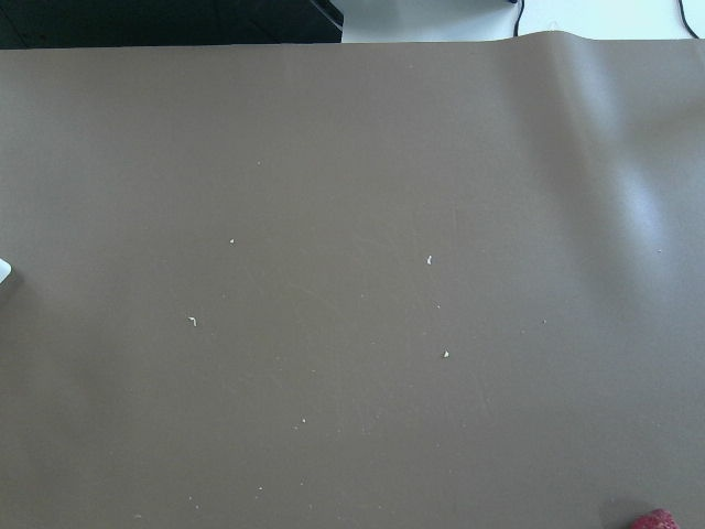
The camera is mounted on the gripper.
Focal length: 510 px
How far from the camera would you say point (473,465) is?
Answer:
Approx. 34.2 cm
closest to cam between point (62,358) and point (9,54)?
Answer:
Point (62,358)
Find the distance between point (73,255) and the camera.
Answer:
Approx. 35.6 cm
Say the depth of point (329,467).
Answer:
Approx. 33.1 cm
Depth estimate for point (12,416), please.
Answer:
Approx. 31.9 cm
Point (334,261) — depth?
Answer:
Approx. 37.7 cm
